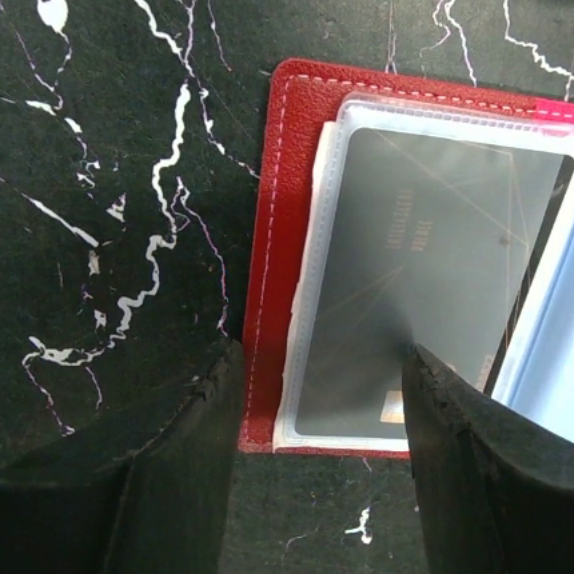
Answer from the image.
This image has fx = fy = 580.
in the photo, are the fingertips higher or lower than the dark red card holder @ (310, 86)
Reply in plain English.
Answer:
In the photo, the fingertips appear lower than the dark red card holder @ (310, 86).
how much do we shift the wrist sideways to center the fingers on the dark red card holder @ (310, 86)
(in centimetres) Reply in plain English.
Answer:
It comes to 0.2 cm left.
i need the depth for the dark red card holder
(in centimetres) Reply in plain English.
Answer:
Estimated at 12.3 cm.
